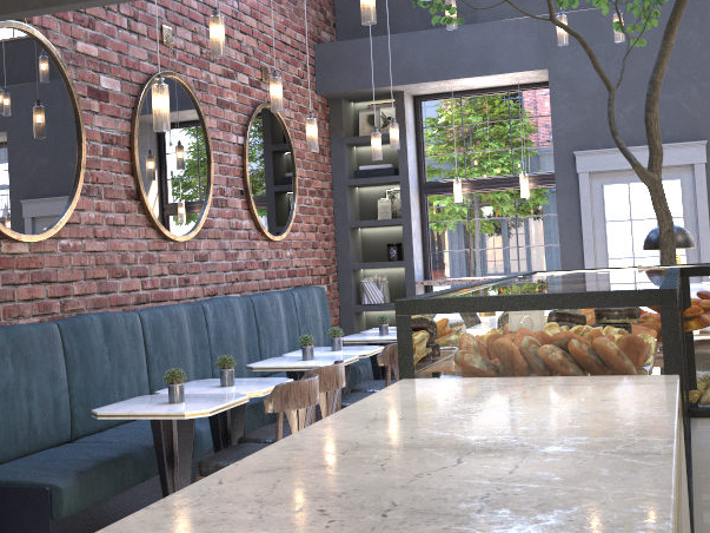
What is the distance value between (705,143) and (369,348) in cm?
384

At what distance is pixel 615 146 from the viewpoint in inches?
370

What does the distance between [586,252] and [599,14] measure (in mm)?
2147

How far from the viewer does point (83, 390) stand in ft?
18.5

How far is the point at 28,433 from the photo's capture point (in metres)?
5.16

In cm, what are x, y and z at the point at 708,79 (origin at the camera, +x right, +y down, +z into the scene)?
(307, -163, 915)

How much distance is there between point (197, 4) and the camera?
7697 millimetres

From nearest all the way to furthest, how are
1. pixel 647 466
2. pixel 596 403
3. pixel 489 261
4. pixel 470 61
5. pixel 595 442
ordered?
pixel 647 466, pixel 595 442, pixel 596 403, pixel 470 61, pixel 489 261

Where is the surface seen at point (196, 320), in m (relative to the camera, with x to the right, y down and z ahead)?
(-1.08, 0.36, 7.07)

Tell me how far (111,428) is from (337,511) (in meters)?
5.15

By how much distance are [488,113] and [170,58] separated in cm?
417

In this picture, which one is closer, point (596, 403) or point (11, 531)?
point (596, 403)

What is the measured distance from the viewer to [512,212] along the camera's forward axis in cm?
1045

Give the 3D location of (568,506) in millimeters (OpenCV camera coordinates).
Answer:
(193, 216, 968)

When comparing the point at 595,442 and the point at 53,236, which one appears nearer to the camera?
the point at 595,442

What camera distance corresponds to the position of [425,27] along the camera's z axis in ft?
34.9

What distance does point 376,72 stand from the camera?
10.0 metres

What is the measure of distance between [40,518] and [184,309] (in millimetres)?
2517

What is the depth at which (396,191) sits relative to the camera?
424 inches

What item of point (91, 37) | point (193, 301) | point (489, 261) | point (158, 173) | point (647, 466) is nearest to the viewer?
point (647, 466)

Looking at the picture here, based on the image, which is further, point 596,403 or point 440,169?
point 440,169

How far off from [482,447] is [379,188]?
9617mm

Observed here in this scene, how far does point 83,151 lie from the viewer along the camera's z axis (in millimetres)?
6034
